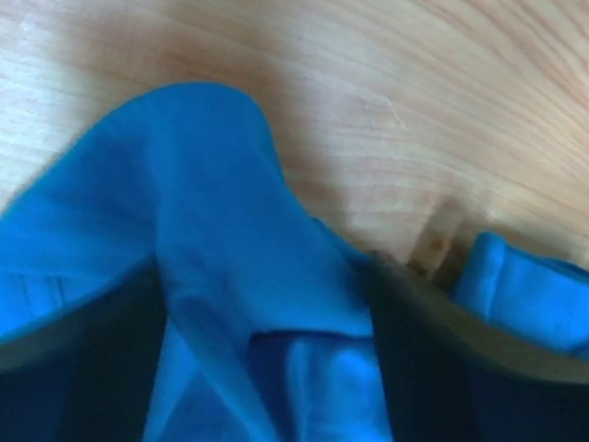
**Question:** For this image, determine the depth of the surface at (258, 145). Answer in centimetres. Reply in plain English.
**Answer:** Along the camera's viewing axis, the surface at (258, 145) is 13 cm out.

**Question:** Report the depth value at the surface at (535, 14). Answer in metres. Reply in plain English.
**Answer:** In this image, the depth of the surface at (535, 14) is roughly 0.14 m.

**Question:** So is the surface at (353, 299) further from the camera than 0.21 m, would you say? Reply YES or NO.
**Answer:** NO

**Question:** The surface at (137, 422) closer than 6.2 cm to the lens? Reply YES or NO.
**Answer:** NO

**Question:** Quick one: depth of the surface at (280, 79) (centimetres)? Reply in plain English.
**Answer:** The distance between the lens and the surface at (280, 79) is 13 cm.

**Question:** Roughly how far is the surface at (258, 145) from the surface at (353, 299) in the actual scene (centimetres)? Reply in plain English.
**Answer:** From the surface at (258, 145) to the surface at (353, 299) it is 5 cm.

